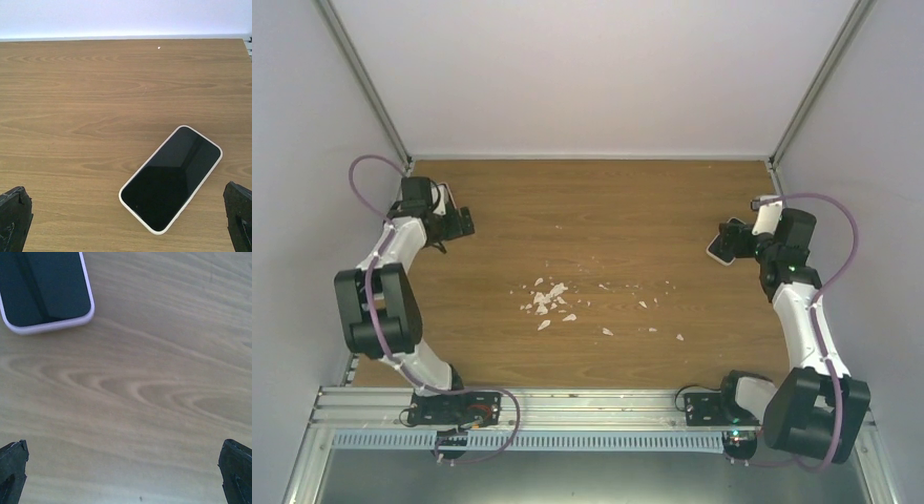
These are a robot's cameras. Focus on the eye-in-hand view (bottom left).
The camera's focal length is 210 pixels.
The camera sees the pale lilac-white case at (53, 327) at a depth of 0.172 meters.
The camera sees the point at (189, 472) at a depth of 0.195 meters.
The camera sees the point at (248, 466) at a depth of 0.073 meters.
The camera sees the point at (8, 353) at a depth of 0.171 meters.
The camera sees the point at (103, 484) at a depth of 0.177 meters.
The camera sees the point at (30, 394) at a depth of 0.171 meters.
